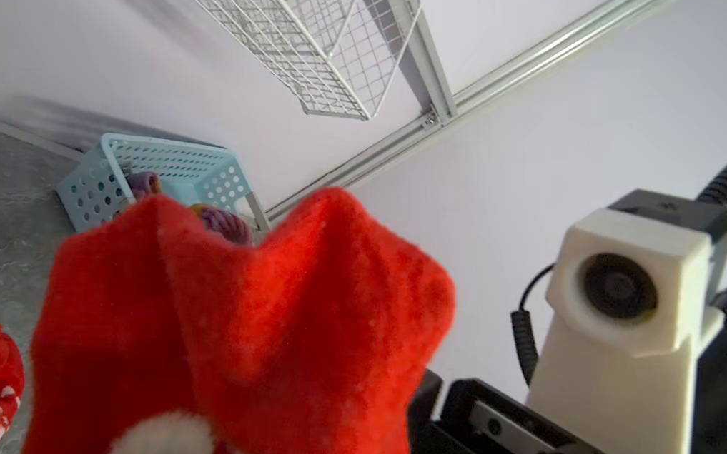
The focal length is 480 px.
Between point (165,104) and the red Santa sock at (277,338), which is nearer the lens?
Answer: The red Santa sock at (277,338)
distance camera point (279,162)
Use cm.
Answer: ~80.6 centimetres
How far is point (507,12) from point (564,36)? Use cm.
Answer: ~16.1 centimetres
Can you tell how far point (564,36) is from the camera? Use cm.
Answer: ~82.8 centimetres
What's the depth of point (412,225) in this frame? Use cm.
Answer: ~87.1 centimetres
